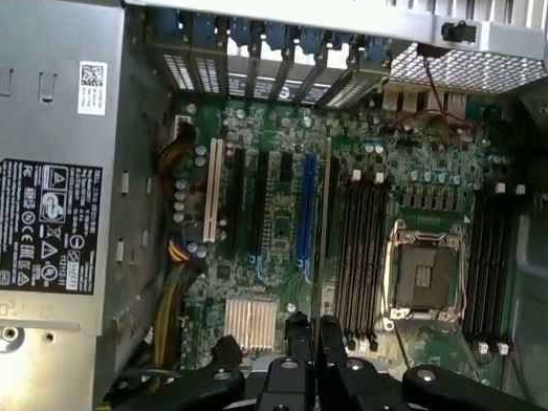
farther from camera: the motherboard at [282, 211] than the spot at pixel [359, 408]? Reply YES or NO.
YES
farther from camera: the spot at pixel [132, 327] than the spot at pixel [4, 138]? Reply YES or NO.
YES
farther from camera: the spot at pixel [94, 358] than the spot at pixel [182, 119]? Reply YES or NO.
NO
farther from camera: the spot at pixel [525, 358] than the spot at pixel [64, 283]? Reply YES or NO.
YES
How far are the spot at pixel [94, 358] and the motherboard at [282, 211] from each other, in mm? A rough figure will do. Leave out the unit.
199
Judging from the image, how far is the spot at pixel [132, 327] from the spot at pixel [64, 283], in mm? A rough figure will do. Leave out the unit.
95
